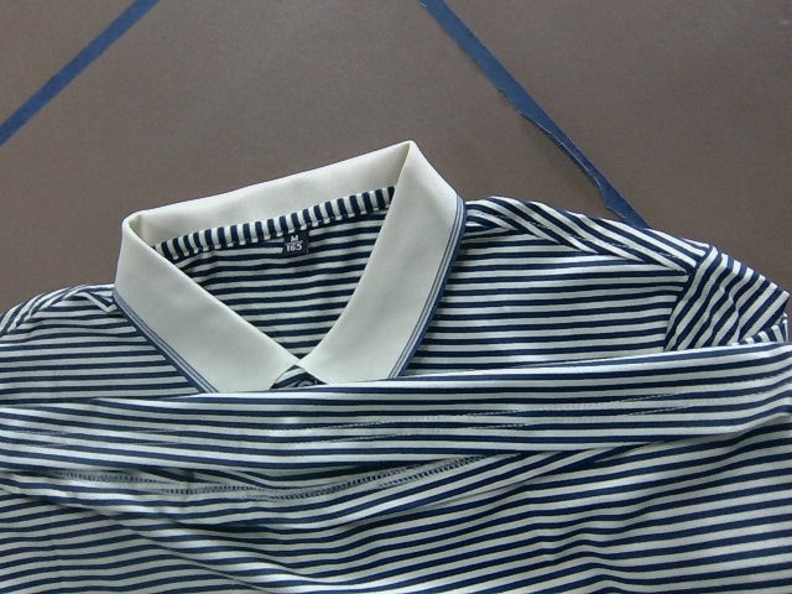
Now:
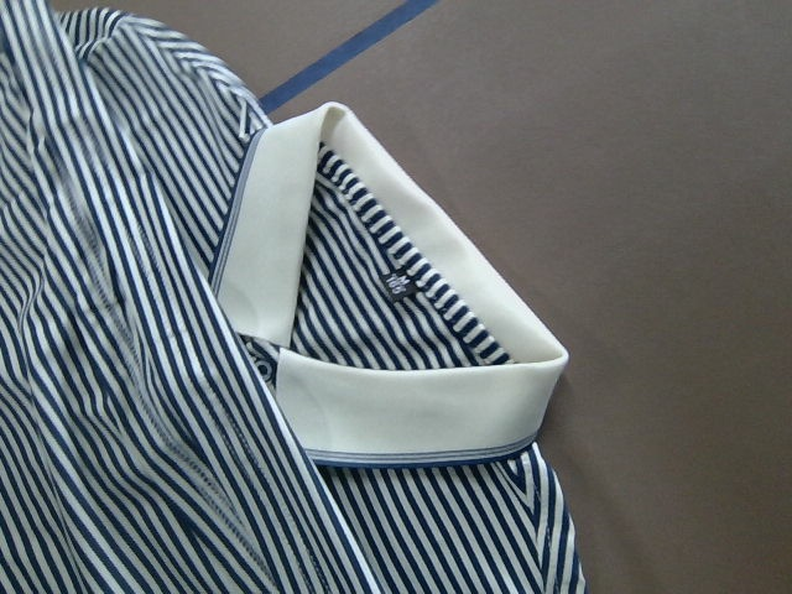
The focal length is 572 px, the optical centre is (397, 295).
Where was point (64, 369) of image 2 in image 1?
out of view
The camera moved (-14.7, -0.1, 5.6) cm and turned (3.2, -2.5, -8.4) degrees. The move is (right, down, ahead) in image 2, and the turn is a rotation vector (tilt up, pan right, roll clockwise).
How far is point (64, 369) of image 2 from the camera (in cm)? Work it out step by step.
In image 1: out of view, so can't triangulate
Estimated depth: about 27.9 cm
